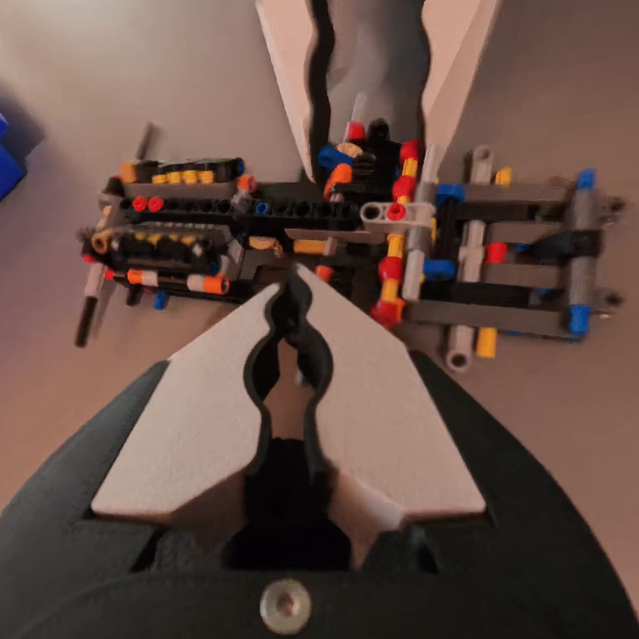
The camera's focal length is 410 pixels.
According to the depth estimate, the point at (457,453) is 0.074 m from the camera.
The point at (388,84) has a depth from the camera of 0.194 m.
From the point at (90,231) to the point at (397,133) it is 0.140 m.
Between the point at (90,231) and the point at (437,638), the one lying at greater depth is the point at (90,231).
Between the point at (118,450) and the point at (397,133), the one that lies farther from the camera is the point at (397,133).
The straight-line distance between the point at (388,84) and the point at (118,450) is 0.194 m.
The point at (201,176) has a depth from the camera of 0.161 m.
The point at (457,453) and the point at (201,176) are 0.139 m apart.
